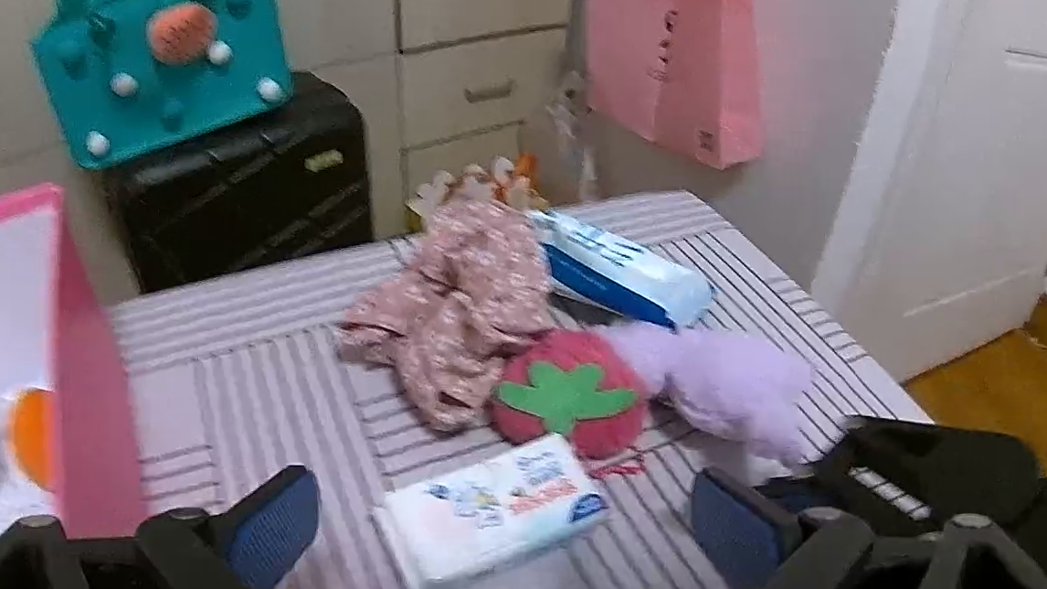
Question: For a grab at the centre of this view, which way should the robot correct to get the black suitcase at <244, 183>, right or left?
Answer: left

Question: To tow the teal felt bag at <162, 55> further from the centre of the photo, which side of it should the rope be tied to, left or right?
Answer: left

